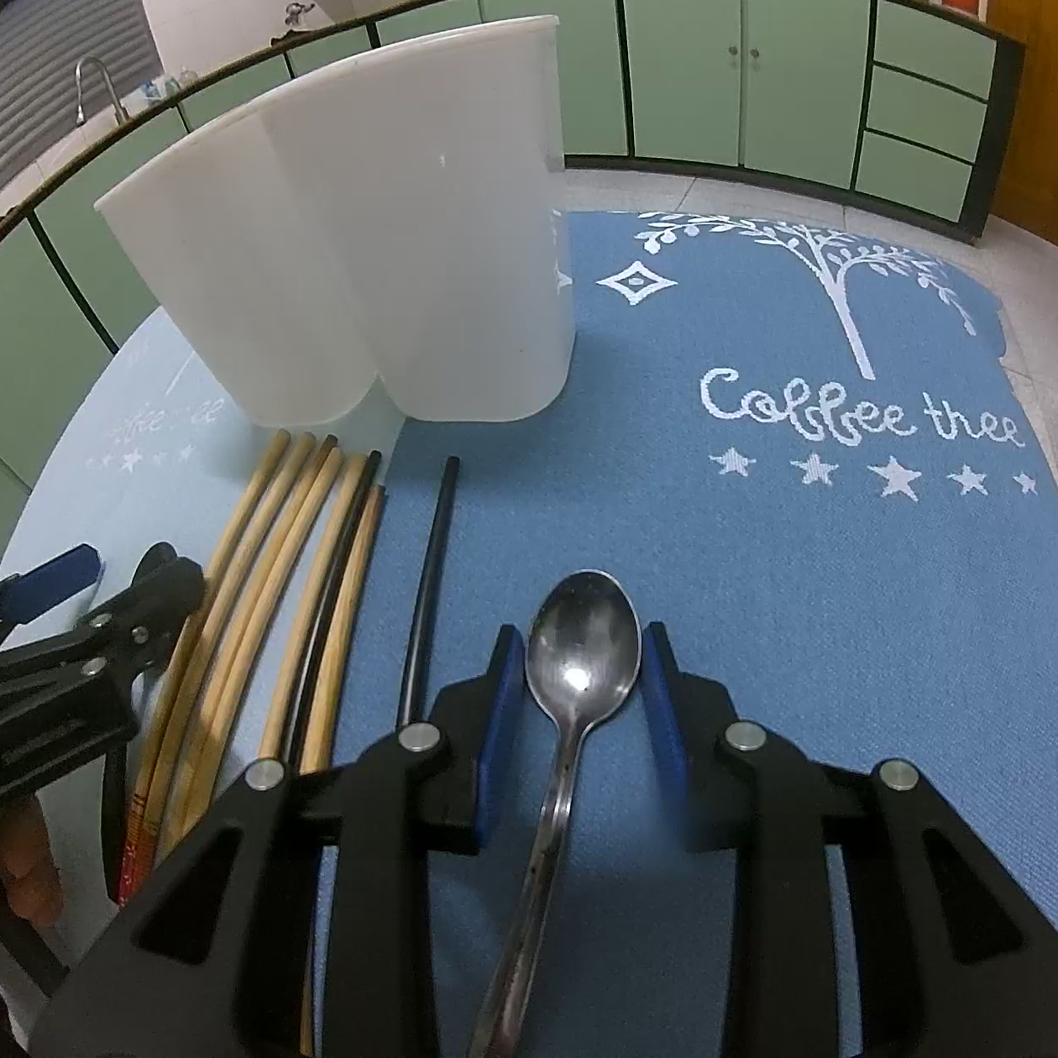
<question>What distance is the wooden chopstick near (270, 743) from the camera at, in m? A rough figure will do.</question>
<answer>Somewhere near 0.11 m.</answer>
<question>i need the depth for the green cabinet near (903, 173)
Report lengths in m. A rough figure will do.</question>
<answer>Its depth is about 1.08 m.</answer>
